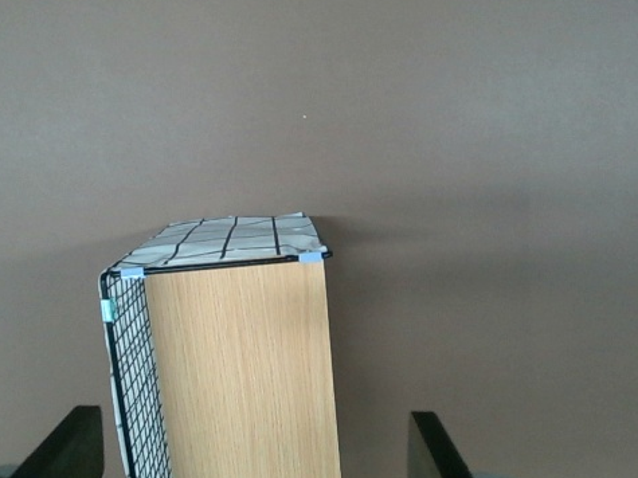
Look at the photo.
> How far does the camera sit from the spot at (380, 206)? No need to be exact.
Looks like 56 cm.
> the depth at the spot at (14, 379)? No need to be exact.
55 cm or so.
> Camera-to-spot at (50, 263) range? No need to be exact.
54 cm or so.
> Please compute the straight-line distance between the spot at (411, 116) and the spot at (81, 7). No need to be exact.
About 35 cm, straight-line.
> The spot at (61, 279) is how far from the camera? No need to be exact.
The depth is 54 cm.
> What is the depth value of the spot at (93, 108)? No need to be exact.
Close to 52 cm.
